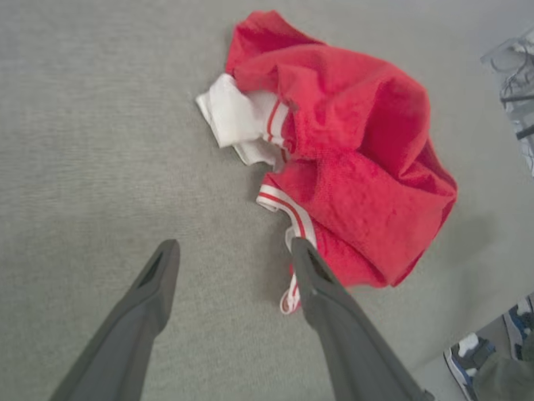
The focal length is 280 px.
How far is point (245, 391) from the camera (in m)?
0.213
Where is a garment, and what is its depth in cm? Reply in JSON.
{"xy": [316, 108], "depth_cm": 16.9}
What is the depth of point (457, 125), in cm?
38.8
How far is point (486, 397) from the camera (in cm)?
71.6
